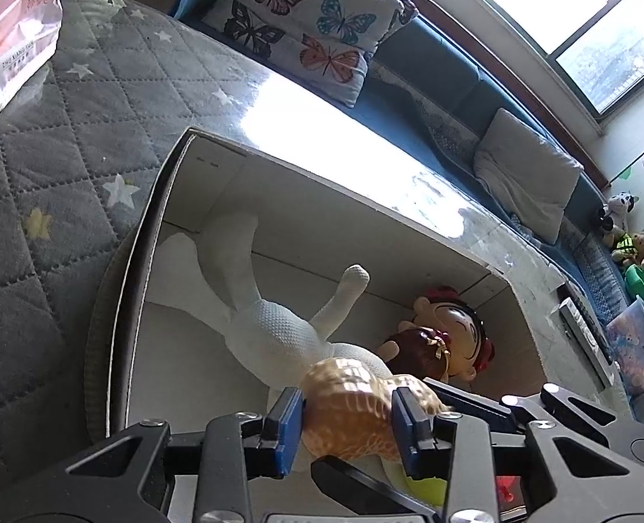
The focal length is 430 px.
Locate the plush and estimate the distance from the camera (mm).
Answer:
(281, 316), 202 mm

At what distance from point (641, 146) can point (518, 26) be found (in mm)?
1117

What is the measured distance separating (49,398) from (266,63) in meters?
1.347

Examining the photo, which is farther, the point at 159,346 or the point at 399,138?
the point at 399,138

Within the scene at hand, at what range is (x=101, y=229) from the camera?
8.71 inches

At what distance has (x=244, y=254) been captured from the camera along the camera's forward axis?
0.225 m

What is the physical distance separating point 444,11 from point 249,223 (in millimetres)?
2201

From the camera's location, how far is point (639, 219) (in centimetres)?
203.4

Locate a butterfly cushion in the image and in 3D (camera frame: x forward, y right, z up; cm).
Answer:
(310, 5), at (129.3, -5.1, 88.7)

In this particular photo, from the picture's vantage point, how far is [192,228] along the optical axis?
0.249 meters

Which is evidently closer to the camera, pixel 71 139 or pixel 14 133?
pixel 14 133

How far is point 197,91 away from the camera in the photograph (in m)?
0.357

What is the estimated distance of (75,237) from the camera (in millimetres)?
207

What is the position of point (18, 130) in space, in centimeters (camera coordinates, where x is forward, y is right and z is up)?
(21.9, -19.8, 8.9)

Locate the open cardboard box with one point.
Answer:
[183, 161]

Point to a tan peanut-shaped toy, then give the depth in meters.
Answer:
(349, 411), 0.139 meters

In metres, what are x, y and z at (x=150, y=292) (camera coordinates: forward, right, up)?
(0.207, -0.088, -0.014)

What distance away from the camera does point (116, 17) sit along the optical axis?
36.2 cm

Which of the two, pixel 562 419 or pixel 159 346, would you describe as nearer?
pixel 562 419

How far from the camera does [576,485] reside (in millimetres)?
59

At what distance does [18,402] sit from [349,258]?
21.9 cm
